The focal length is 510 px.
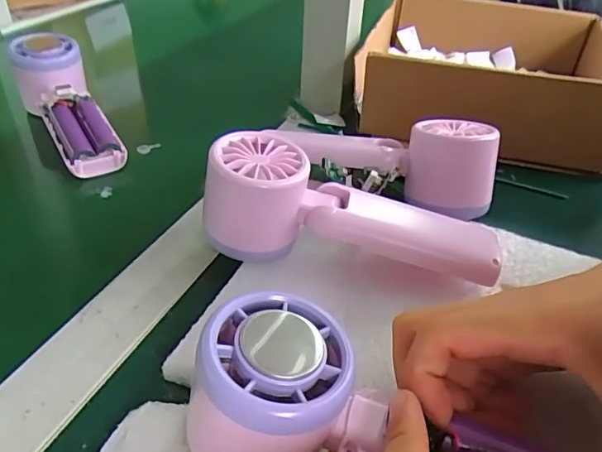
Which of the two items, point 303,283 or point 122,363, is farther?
point 303,283

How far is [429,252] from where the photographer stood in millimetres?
276

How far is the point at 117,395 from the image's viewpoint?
233 millimetres

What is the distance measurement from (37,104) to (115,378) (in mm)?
278

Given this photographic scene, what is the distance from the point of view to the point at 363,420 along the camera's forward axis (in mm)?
188

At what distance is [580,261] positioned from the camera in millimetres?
308

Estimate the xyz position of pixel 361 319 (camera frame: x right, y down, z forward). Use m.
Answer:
(0.032, 0.049, 0.266)

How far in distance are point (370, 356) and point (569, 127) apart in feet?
0.845

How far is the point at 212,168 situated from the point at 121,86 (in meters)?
0.654

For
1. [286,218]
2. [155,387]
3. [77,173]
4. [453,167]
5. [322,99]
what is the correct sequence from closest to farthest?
1. [155,387]
2. [286,218]
3. [453,167]
4. [77,173]
5. [322,99]

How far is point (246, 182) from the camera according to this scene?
257mm

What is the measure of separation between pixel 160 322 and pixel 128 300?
2.5 centimetres

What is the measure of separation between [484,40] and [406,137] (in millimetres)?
203

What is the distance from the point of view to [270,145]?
29.2cm

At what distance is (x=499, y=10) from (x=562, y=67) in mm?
95

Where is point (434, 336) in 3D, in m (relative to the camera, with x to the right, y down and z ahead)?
(0.049, 0.041, 0.189)

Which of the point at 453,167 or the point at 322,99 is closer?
the point at 453,167

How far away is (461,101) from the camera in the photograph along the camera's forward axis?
393 millimetres

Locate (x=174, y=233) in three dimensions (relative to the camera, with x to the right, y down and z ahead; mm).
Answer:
(-79, 5, 319)

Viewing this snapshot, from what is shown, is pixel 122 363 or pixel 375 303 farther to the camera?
pixel 375 303

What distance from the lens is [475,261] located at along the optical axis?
27.7 cm

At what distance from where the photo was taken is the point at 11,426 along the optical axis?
0.220m

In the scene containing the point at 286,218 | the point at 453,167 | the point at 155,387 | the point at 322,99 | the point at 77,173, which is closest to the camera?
the point at 155,387
